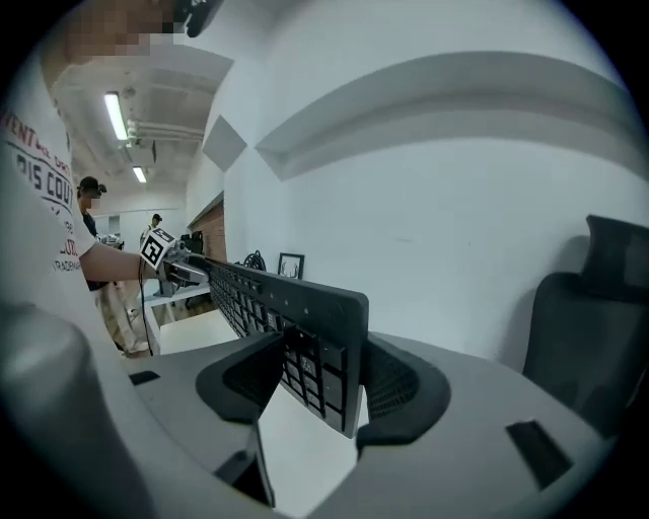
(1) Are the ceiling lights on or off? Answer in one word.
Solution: On
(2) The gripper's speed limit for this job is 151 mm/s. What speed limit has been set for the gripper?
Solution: The gripper's speed limit is 151 mm/s.
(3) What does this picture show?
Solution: A gripper is holding a keyboard on its edge above a table in a white-walled room, with a person in a printed T-shirt standing beside it.
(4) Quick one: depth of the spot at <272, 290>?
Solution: 0.12 metres.
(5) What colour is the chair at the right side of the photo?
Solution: Black
